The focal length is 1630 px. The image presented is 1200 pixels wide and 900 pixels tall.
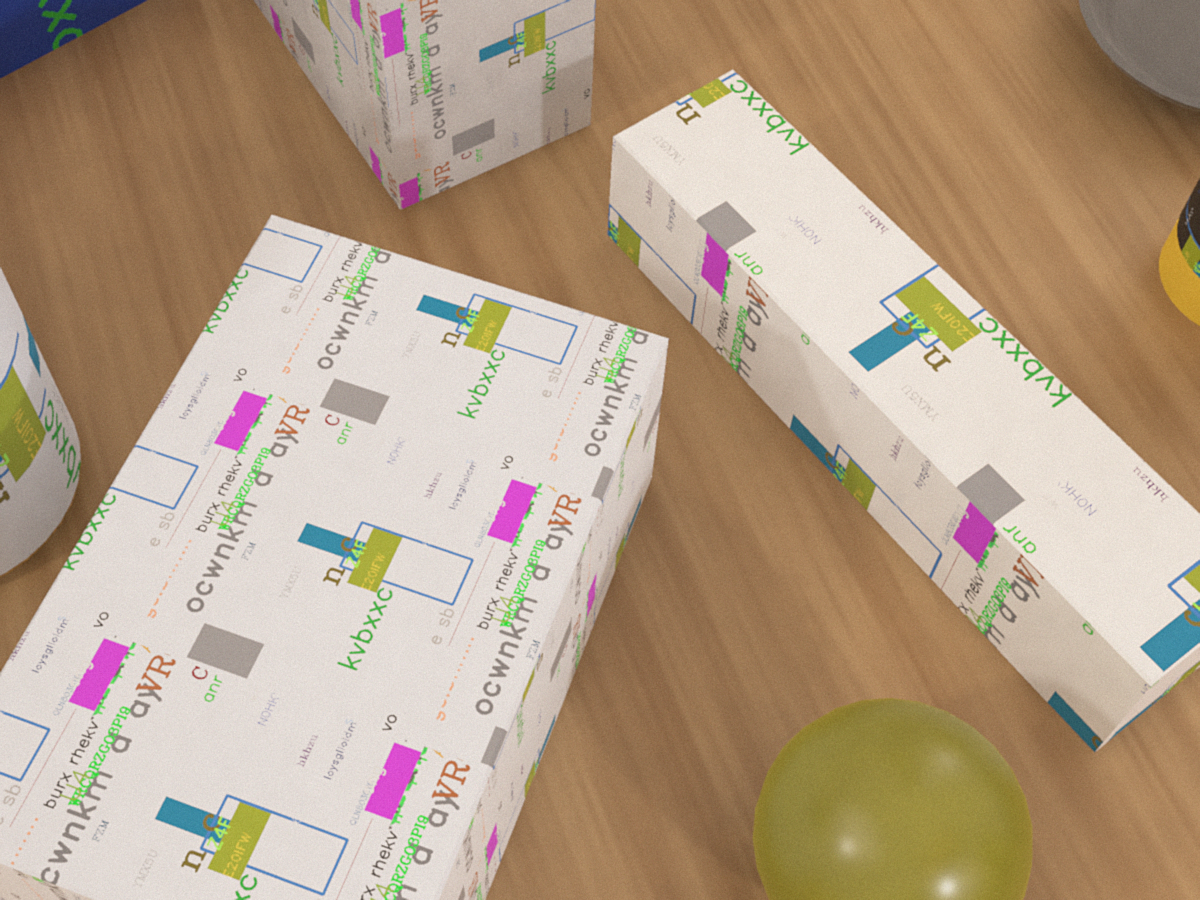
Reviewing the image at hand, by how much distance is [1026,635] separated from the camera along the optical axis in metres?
0.37

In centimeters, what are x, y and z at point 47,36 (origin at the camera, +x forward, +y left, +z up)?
(47.1, 16.0, 12.0)

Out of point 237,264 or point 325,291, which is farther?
point 237,264

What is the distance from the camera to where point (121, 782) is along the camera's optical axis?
0.30 metres

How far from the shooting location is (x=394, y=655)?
1.034 ft

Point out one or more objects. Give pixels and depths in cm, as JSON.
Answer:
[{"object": "box", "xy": [917, 403], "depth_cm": 37.5}]

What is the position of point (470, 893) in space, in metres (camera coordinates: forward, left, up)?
(0.329, 0.026, -0.090)

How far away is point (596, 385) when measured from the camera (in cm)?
34.8

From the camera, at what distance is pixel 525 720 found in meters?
0.33

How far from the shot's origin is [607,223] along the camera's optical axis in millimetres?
451

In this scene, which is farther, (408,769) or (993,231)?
(993,231)

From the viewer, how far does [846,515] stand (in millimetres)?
407

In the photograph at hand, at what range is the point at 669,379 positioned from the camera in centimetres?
42.6

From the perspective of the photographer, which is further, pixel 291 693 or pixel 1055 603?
pixel 1055 603

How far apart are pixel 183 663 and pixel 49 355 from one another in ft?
0.47

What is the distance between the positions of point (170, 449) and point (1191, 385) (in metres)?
0.26

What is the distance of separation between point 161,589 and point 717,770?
0.435ft

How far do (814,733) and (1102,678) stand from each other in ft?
0.23
